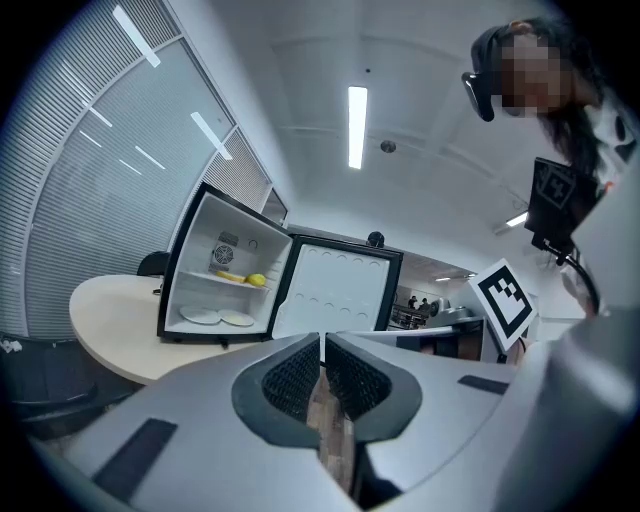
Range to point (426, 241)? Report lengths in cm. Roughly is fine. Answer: 247 centimetres
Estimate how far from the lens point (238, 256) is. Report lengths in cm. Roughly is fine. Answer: 65 centimetres
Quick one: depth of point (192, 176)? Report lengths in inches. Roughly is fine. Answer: 40 inches
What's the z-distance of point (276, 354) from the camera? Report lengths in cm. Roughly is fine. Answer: 7 centimetres
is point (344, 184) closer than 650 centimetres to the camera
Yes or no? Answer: yes
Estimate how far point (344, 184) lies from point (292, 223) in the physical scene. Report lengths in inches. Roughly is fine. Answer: 53 inches
